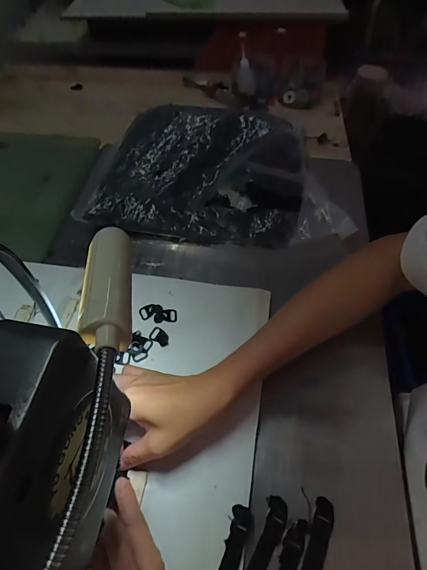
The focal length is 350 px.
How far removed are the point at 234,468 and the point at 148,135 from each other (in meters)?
0.43

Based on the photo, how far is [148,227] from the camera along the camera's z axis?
1.481 ft

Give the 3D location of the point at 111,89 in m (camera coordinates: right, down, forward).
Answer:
(-0.193, -0.369, 0.659)

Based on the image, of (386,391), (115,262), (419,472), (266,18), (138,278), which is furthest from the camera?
(266,18)

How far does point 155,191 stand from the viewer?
0.46 metres

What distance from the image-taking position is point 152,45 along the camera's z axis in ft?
3.44

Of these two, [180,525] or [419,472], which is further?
[419,472]

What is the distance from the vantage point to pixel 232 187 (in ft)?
1.59

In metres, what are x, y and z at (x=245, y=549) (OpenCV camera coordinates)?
(0.025, 0.208, 0.275)

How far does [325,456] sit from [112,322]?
272 mm

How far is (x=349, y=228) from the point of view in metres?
0.44

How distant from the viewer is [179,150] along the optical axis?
491 mm

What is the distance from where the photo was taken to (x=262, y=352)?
311mm

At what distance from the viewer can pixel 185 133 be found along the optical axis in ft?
1.65

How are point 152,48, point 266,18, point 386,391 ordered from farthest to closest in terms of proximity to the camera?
point 152,48 → point 266,18 → point 386,391

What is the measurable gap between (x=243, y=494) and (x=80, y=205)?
0.37m

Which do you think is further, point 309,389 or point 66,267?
point 66,267

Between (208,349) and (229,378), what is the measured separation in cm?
8.3

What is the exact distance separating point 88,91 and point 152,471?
26.57 inches

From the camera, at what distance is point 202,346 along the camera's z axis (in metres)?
0.38

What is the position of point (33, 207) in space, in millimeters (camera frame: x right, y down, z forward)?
(-256, -110, 496)

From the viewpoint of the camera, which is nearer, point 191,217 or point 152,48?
point 191,217

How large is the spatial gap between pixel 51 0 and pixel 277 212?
3.980ft
